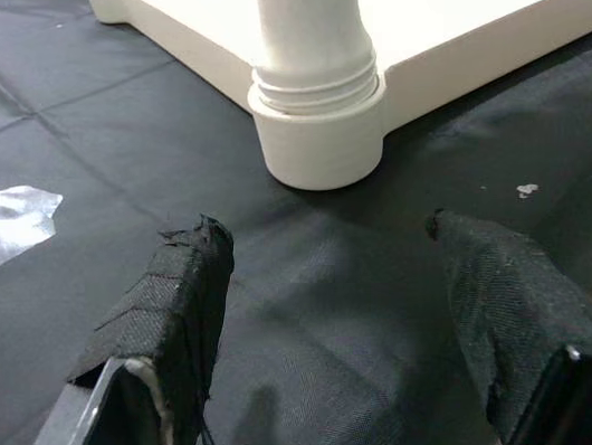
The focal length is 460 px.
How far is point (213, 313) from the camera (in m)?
0.089
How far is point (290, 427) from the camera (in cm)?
12.0
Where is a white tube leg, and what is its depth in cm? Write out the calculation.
Position in the image: (317, 90)
Endpoints: (261, 57), (374, 54)
Apparent size = sqrt((374 - 261)^2 + (57 - 54)^2) = 113 px
Physical size ≈ 4.1 cm
Depth = focal length * physical size / apparent size = 460 * 4.1 / 113 = 16.7 cm
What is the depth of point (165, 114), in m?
0.262
